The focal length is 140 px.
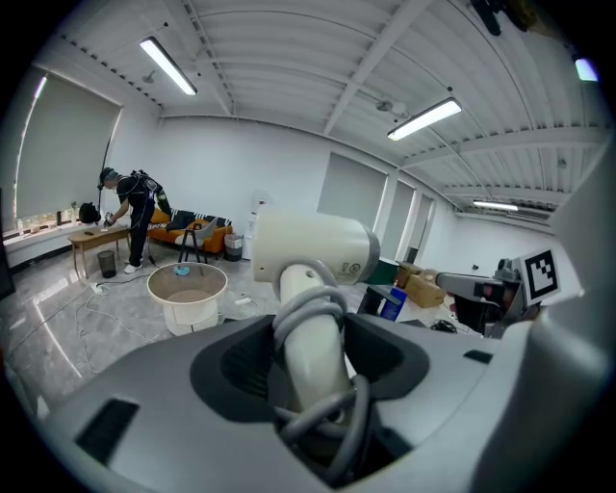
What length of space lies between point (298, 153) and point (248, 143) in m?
0.910

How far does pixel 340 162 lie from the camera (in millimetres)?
2579

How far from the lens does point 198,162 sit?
200.4 cm

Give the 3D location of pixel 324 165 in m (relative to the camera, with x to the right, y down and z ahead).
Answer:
(0.313, -1.516, 2.492)

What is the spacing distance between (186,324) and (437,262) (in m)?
5.480

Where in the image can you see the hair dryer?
(311, 253)

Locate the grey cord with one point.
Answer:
(332, 424)

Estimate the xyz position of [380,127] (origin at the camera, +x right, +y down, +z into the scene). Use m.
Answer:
(1.135, -1.856, 1.747)

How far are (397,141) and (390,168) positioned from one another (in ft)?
2.886

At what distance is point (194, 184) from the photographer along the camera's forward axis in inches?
82.21

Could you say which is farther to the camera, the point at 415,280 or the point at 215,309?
the point at 415,280

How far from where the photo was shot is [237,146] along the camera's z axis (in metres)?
2.099

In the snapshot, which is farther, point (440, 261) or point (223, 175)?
point (440, 261)

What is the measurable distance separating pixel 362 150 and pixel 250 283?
2.956 m

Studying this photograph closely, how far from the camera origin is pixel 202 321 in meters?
0.750

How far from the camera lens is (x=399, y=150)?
2.178 m

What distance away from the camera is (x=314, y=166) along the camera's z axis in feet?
8.070

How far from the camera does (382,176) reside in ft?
9.233

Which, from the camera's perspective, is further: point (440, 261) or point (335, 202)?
point (440, 261)
